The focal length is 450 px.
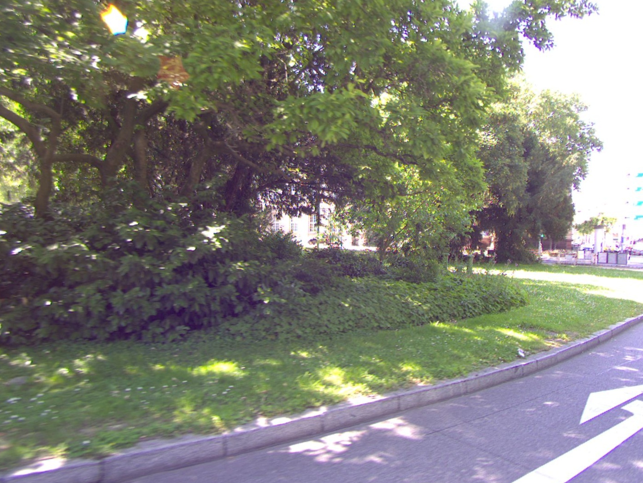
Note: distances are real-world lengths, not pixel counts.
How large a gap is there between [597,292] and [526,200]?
49.8 ft

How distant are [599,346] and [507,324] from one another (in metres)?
1.39

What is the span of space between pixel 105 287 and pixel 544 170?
25.4 meters

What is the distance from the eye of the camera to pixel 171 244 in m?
6.16

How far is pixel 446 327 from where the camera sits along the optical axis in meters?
6.82

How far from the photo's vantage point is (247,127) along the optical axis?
5.25 metres

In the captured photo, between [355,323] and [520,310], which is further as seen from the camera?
[520,310]

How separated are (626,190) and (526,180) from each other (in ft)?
28.8

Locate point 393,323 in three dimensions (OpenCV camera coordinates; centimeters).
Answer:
(110, 122, 695)

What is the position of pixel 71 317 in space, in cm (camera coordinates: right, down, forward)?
(-293, 86, 527)

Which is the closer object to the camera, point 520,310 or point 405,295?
point 405,295

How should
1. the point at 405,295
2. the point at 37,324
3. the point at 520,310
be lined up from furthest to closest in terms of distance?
the point at 520,310 → the point at 405,295 → the point at 37,324

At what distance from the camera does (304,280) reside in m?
7.23

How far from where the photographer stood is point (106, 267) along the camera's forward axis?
17.4ft

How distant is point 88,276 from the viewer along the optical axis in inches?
214

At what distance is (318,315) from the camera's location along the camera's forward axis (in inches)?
248

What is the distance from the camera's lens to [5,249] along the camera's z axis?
507 centimetres

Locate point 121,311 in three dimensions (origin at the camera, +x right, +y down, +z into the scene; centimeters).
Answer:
(-243, 82, 546)

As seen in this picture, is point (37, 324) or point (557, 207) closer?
point (37, 324)

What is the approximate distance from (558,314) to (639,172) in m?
15.4

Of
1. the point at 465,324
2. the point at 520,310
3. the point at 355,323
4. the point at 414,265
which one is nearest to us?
the point at 355,323

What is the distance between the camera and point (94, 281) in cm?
512

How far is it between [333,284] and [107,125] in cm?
574
